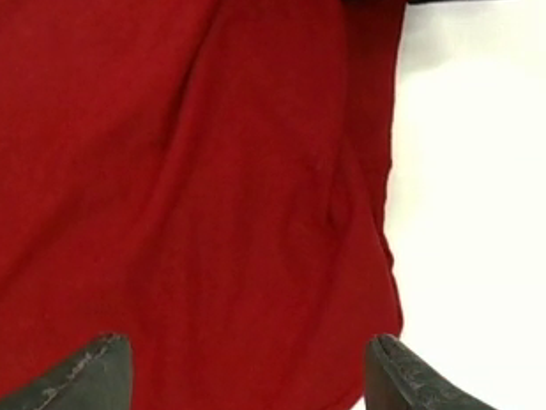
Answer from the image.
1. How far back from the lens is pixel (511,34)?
around 21.0 inches
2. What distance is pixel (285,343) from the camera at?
around 15.3 inches
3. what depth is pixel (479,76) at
around 20.0 inches
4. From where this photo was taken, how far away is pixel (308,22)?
around 18.2 inches
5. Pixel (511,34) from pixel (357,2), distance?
around 5.2 inches
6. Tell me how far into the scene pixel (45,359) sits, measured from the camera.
around 13.7 inches
